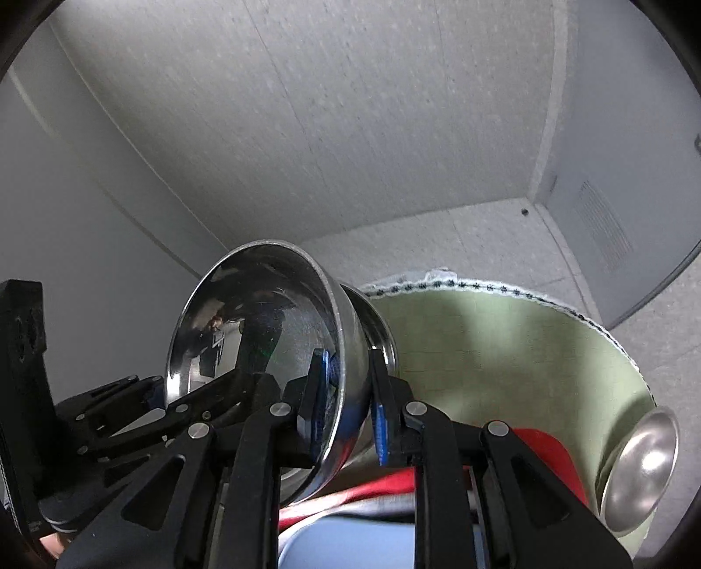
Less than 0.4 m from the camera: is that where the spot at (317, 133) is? No
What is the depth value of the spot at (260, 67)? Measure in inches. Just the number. 26.6
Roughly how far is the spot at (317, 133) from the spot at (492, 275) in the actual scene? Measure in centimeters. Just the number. 99.1
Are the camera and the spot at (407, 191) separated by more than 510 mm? Yes
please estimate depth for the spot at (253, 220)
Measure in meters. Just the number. 1.358
